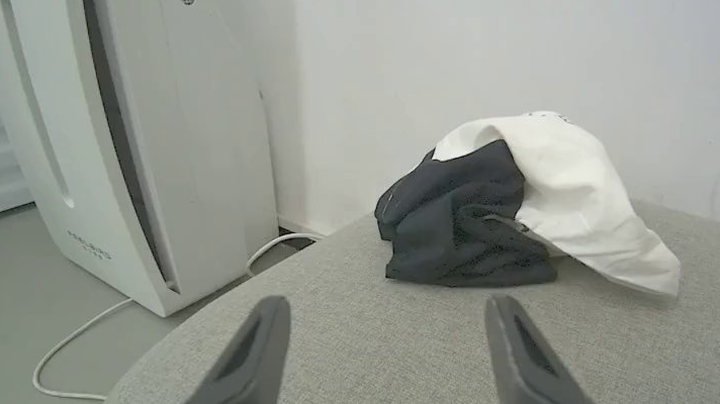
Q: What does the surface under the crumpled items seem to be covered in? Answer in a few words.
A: Grey woven fabric
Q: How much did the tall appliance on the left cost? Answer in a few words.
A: The photo can't tell.
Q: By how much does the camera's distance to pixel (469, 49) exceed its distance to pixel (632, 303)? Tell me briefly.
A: About 46.0 centimeters further away.
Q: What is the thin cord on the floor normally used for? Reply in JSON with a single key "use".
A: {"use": "carrying electrical power to a device"}
